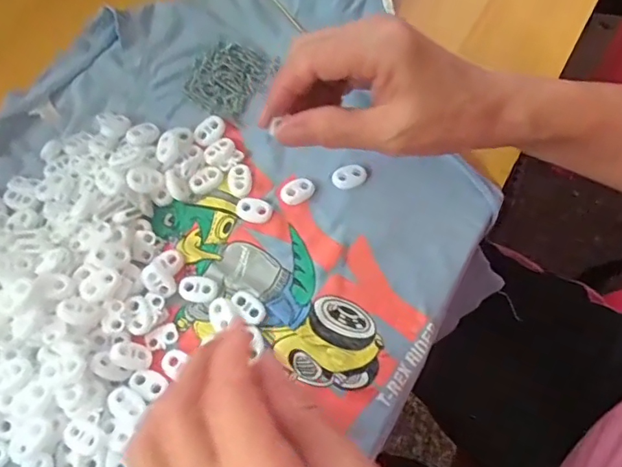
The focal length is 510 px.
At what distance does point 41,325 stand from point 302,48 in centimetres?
20.5

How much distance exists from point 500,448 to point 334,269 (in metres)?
0.286

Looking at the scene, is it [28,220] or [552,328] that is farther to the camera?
[552,328]

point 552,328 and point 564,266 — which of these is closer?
point 552,328

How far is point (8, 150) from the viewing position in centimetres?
32.7

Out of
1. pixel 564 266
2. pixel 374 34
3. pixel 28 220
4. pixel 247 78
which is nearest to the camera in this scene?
pixel 374 34

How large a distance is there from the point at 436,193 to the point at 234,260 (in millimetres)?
139

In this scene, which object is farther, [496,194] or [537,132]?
[496,194]

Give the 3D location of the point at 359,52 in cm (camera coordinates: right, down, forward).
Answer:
(2.4, -9.0, 25.5)

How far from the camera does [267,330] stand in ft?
0.985

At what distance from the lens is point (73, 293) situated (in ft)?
0.940

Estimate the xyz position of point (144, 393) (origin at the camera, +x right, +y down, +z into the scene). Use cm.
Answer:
(-9.2, 8.8, 27.9)

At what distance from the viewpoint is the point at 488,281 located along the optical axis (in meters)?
0.398

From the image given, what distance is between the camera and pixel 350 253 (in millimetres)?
316

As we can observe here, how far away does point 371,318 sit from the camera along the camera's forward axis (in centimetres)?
30.4

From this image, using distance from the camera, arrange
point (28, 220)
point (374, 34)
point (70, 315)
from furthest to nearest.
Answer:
point (28, 220)
point (70, 315)
point (374, 34)

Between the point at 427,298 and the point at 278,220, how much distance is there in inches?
4.12

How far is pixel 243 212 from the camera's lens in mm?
322

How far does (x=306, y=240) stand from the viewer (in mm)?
320

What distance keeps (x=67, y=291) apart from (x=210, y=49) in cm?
19.5

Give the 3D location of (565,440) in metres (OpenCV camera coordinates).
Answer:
(0.227, 0.184, 0.452)

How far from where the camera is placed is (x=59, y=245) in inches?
11.65

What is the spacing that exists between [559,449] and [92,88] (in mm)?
486
